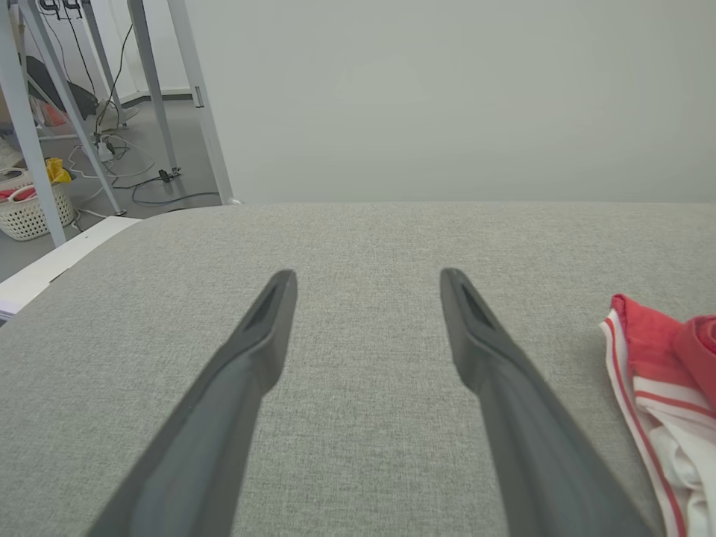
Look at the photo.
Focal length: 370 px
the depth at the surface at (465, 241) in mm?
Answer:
345
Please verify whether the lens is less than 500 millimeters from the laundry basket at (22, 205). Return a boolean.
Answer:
false
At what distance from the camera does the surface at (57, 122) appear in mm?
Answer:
2383
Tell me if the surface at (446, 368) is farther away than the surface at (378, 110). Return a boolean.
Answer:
false
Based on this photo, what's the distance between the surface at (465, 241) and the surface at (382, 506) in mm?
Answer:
239
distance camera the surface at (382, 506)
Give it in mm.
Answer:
174
